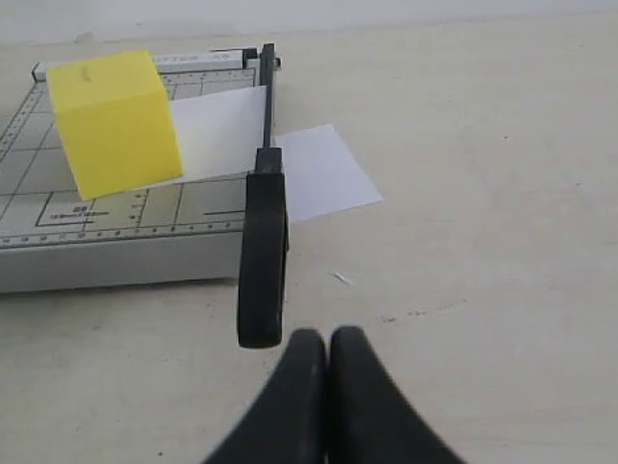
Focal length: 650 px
What is the true 3D distance from the point at 206,193 to the point at 78,56, in cm? Reply in plain English.
Answer: Estimated: 34.6cm.
Can you estimate how far the point at 33,7 is from the point at 63,85, in cm? Reply in plain English.
Answer: It's about 33.6cm.
Estimate the extra distance from the camera to the point at 78,56 compared with the point at 63,85. [cm] Reply in plain English.
Answer: 27.6cm more distance.
Work out how far the point at 322,139 is from the camera's viewpoint. [cm] Reply in plain English.
Answer: The point at 322,139 sits about 49.6cm away.
I want to know how far the point at 206,193 is from the camera. [cm] Reply in plain English.
Answer: Roughly 38.5cm.
The point at 33,7 — depth, in cm? Reply in plain English.
Answer: Depth: 64.7cm.
Can you tell how far the point at 262,102 is from the camera, in cm? Reply in plain English.
Answer: 46.4cm or so.
